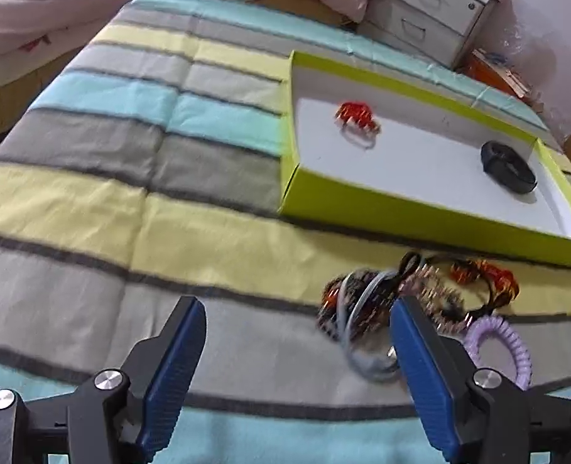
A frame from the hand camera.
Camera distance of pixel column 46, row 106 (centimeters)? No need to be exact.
About 21 cm.

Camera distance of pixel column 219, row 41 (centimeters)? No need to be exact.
About 33 cm.

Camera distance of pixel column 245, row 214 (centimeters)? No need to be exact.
About 20 cm.

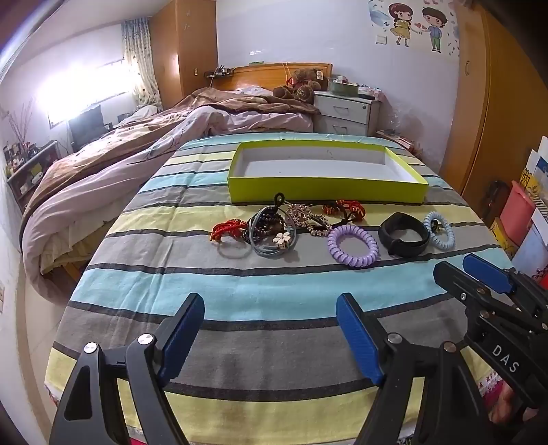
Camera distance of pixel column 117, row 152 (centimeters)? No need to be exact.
About 62 cm.

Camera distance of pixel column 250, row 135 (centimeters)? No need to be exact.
About 46 cm.

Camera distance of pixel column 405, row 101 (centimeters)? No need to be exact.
About 112 cm.

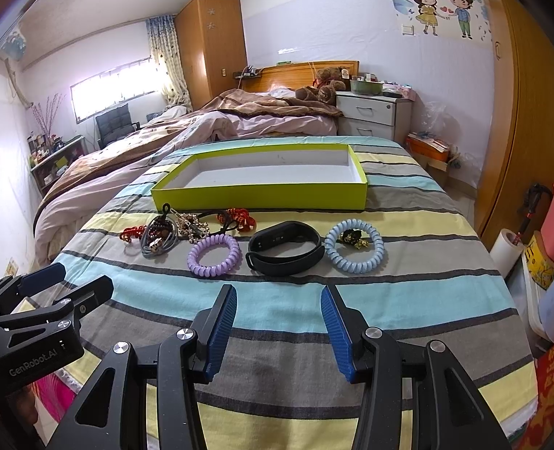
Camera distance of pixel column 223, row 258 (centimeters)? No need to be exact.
About 20 cm.

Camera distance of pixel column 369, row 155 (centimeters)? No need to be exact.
About 39 cm.

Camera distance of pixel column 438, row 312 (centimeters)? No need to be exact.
About 13 cm.

